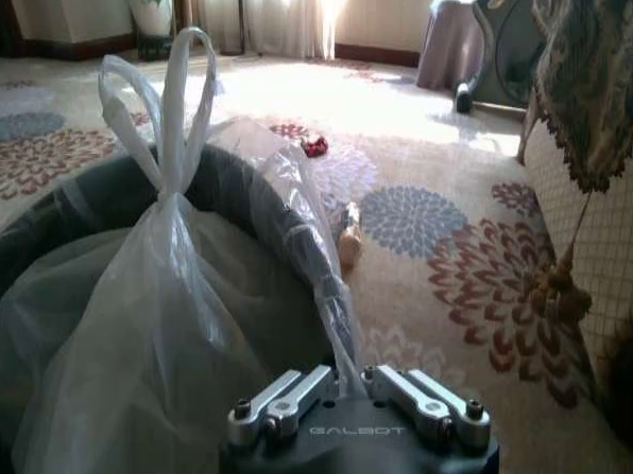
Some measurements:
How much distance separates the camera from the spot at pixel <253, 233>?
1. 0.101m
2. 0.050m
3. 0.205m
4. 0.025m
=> 3
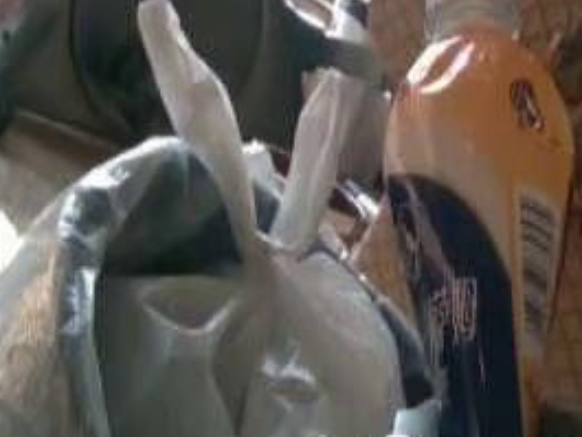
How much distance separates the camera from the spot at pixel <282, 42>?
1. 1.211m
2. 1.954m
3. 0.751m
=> 2
